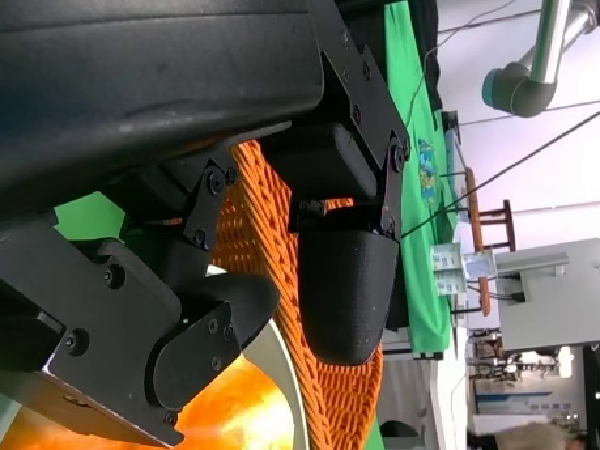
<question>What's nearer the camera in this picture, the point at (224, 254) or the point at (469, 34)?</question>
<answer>point at (224, 254)</answer>
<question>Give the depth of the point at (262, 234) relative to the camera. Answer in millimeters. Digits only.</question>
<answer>281</answer>
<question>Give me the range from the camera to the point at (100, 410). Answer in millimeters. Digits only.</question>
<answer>85</answer>
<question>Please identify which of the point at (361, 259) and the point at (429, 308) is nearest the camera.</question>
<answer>point at (361, 259)</answer>
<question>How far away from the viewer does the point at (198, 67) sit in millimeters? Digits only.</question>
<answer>72</answer>
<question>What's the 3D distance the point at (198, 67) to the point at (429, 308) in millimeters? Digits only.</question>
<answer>946</answer>
